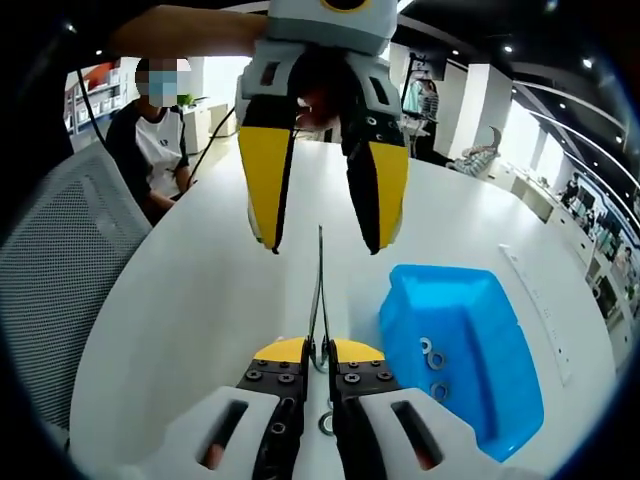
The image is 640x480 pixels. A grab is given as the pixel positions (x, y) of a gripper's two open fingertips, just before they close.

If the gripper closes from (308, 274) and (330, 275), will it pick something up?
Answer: Yes

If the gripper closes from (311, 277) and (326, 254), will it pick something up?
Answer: No

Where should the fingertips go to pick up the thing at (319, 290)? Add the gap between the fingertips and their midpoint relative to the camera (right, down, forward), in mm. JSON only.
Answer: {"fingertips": [[306, 269], [333, 273]], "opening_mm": 26, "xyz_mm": [-2, 27, 205]}

